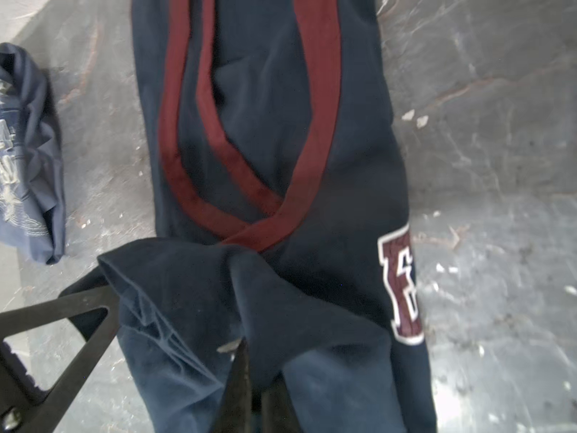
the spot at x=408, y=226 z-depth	138mm
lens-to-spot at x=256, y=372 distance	77mm
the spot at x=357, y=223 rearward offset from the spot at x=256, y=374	64mm
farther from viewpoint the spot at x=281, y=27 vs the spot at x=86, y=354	The spot at x=281, y=27
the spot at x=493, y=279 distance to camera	133mm
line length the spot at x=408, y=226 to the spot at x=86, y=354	178mm
